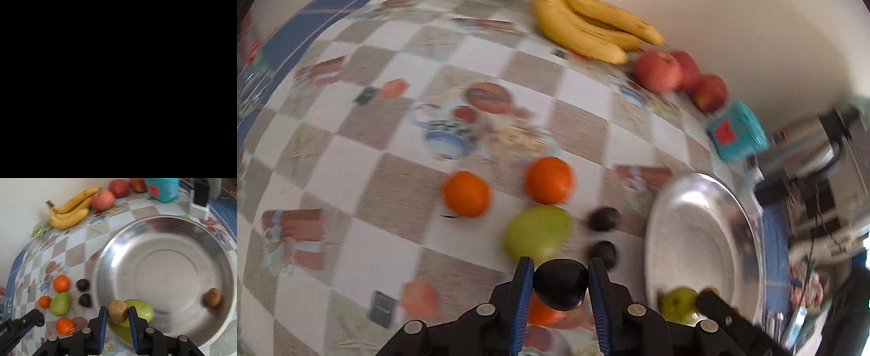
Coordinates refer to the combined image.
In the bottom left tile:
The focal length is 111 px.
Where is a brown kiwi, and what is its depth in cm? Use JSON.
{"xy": [118, 312], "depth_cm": 11.6}
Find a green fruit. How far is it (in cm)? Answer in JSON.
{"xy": [144, 310], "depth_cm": 13.2}
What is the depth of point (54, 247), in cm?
31.7
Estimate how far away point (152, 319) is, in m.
0.153
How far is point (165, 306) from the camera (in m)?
0.153
